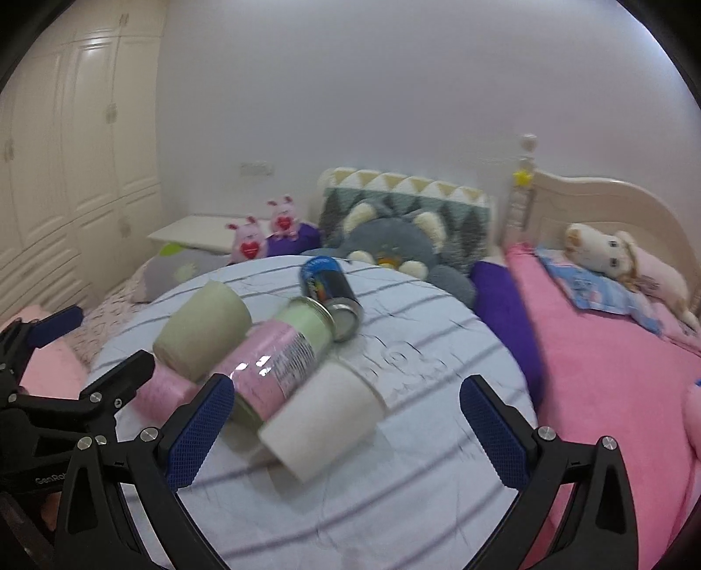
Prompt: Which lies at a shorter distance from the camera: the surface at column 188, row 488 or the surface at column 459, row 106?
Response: surface at column 188, row 488

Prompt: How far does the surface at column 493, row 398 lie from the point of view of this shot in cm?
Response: 8.4

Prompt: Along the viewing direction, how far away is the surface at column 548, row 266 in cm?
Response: 81.9

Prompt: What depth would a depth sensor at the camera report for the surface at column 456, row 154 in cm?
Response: 93.3

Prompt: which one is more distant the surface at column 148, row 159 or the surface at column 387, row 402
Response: surface at column 148, row 159

